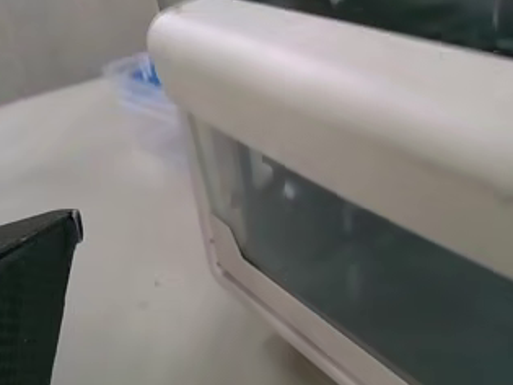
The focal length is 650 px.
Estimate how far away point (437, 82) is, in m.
0.107
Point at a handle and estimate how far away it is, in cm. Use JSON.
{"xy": [399, 128], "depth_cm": 10.1}
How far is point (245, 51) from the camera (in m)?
0.141
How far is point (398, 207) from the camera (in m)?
0.112
